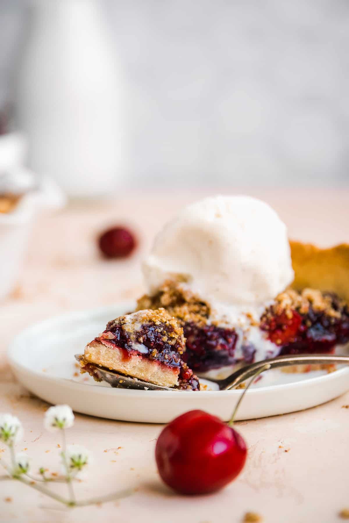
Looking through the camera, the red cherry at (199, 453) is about 26.7 cm away.
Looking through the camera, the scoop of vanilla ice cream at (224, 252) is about 35.8 cm away.
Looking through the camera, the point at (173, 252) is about 37.1 cm away.
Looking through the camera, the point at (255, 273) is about 35.9 cm away.
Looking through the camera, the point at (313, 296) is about 37.3 cm away.
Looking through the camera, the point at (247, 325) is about 35.4 cm away.
